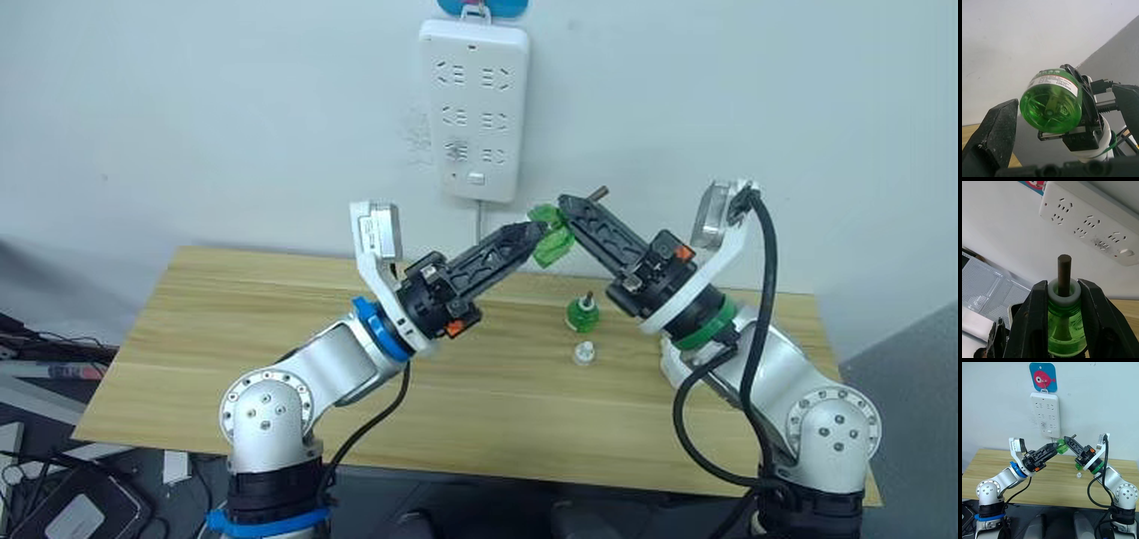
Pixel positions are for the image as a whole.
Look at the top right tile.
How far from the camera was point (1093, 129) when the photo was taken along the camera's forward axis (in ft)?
0.507

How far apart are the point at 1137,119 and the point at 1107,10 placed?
20.78 inches

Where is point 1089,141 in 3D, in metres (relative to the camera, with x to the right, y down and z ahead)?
(0.044, 0.060, 0.162)

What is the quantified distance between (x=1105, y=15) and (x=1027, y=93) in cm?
52.2

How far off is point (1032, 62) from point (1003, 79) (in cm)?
9.6

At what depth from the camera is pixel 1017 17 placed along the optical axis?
0.300m

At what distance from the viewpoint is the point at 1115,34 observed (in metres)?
0.666

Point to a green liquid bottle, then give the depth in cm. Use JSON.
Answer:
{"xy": [1051, 105], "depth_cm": 10.0}

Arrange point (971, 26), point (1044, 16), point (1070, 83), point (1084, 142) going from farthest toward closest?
point (1044, 16)
point (971, 26)
point (1084, 142)
point (1070, 83)

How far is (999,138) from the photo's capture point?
0.227 feet

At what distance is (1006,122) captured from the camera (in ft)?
0.263

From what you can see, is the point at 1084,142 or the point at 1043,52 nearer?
the point at 1084,142

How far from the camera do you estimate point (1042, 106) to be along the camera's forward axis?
0.101 m

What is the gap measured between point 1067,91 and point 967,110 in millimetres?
405

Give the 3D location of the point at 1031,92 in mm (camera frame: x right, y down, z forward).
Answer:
(-13, 3, 99)

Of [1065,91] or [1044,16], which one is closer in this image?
[1065,91]

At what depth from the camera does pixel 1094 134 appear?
15.9 centimetres

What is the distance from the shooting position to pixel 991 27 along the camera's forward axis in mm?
280
